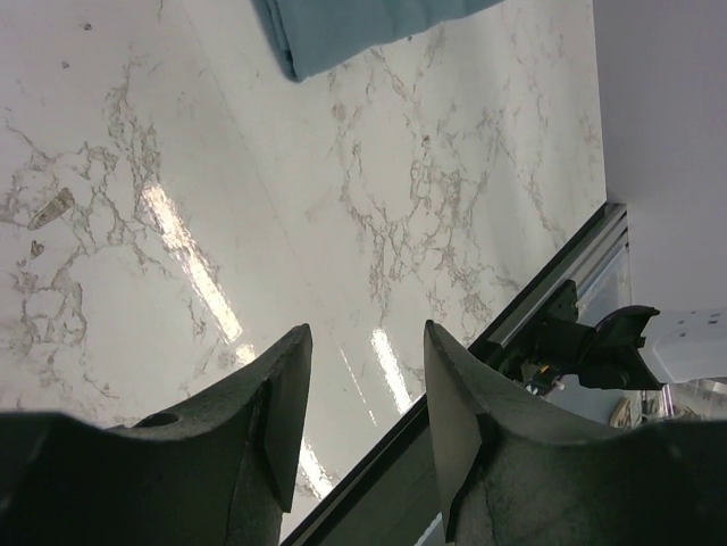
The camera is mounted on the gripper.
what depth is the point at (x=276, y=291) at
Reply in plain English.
Roughly 31.8 cm.
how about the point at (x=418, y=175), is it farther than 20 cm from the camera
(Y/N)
Y.
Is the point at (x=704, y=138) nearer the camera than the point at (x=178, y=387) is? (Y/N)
N.
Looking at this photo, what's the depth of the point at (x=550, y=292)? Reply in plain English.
58.9 cm.
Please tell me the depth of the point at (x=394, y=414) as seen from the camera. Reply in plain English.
Depth: 42.6 cm.
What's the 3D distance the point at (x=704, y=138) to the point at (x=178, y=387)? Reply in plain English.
Estimated: 70.8 cm.
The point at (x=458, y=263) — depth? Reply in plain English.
45.4 cm.
